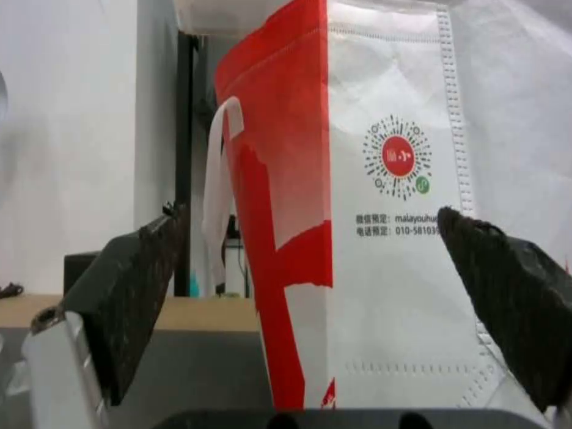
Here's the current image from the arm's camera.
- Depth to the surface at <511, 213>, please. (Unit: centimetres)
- 19.7 cm.
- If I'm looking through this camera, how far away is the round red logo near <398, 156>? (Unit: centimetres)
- 20.3 cm.
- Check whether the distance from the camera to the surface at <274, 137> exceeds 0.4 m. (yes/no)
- No.
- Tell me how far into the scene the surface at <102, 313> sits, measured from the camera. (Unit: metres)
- 0.071 m.
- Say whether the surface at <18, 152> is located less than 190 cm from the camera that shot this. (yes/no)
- Yes.
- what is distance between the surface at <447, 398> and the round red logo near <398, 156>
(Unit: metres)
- 0.121 m.
